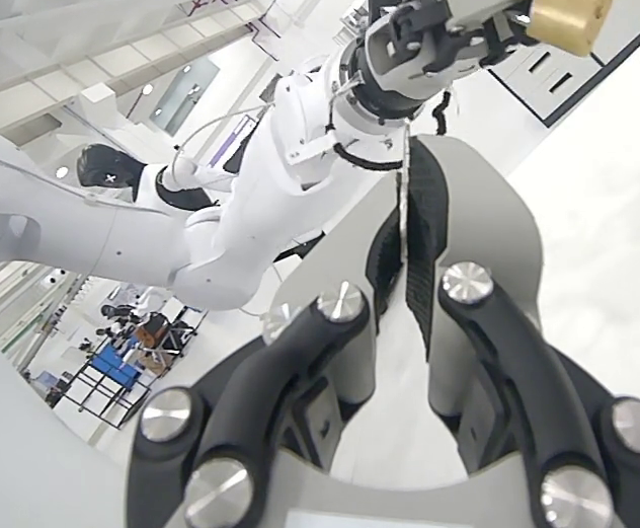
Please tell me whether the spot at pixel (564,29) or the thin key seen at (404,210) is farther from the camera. spot at pixel (564,29)
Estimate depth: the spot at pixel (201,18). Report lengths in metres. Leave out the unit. 6.341
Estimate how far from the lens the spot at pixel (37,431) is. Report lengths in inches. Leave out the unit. 15.2
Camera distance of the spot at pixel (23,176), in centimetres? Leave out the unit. 48.7
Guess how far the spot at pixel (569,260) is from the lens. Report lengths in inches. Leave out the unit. 15.8
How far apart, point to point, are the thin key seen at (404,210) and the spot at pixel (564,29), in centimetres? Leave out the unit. 14.6
